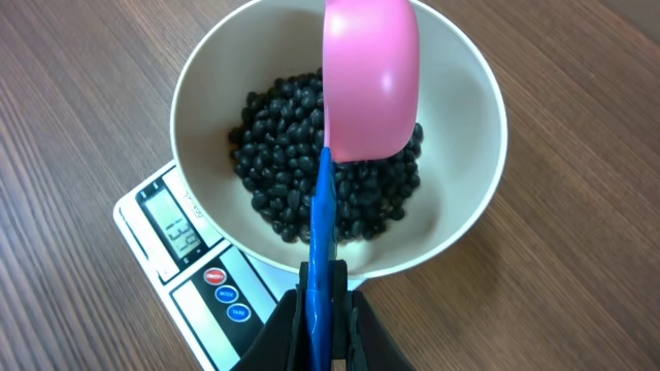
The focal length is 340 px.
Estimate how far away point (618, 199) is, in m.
0.261
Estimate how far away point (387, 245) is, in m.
0.193
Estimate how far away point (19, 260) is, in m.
0.242
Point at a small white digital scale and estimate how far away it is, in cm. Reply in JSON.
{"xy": [221, 289], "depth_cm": 21.8}
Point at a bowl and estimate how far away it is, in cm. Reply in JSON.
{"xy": [260, 46], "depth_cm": 20.7}
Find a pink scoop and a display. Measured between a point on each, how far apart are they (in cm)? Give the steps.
Pink scoop: at (369, 26), depth ≈ 11.4 cm
Display: at (175, 227), depth ≈ 23.2 cm
Gap across the image ≈ 14.6 cm
Depth gap = 23.2 - 11.4 = 11.8 cm
Total distance = sqrt(gap across the image^2 + depth gap^2) = sqrt(14.6^2 + 11.8^2) = 18.8 cm
